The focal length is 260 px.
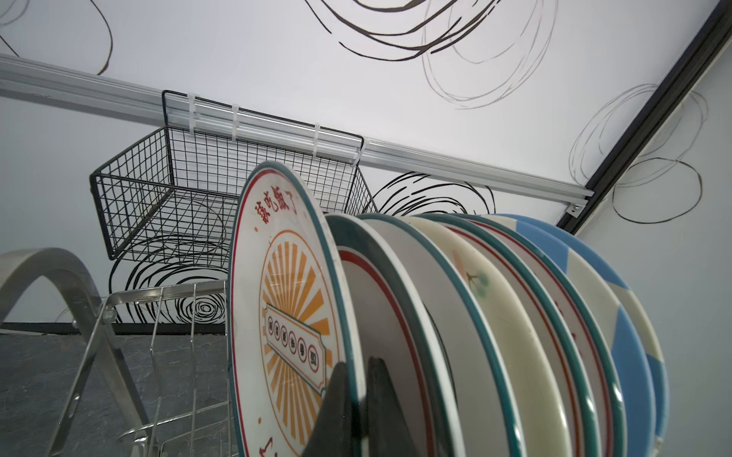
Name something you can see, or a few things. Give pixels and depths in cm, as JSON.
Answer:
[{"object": "sunburst plate", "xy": [289, 316], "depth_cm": 16.3}]

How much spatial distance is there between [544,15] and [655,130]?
1.049ft

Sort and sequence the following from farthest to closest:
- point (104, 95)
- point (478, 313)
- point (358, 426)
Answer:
point (104, 95)
point (478, 313)
point (358, 426)

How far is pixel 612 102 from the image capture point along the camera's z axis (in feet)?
1.511

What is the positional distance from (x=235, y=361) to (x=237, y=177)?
0.271 metres

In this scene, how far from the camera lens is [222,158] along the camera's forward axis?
0.375m

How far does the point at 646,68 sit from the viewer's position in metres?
0.435

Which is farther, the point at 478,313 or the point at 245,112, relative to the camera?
the point at 245,112

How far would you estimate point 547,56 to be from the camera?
1.307 feet

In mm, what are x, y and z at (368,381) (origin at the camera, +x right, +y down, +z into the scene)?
(3, 44, 78)

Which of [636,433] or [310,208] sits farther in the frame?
[636,433]

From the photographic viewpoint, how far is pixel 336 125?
1.307 ft

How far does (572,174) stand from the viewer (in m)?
0.533

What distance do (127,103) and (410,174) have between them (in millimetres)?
419

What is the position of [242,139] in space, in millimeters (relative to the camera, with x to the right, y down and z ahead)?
(-162, -115, 357)

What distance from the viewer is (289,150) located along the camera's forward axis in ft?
1.247

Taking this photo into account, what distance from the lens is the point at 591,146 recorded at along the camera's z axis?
50.4cm

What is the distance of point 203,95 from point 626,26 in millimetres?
641
